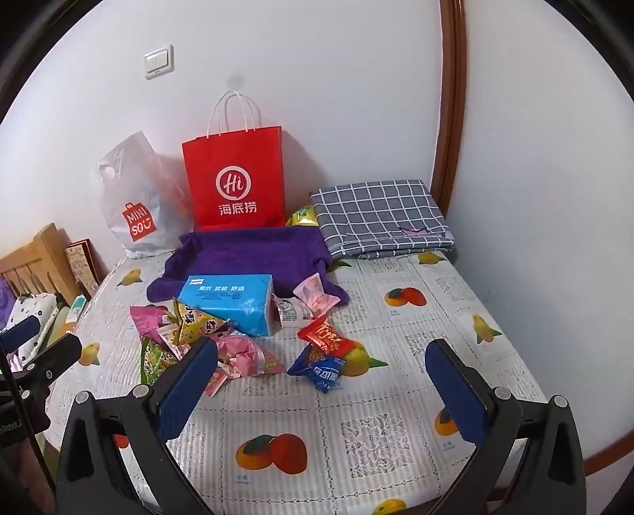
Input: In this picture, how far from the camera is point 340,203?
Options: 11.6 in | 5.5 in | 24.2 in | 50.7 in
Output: 24.2 in
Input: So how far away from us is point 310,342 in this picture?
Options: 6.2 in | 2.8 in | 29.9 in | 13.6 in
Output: 13.6 in
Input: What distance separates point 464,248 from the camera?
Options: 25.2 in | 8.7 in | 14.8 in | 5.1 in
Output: 25.2 in
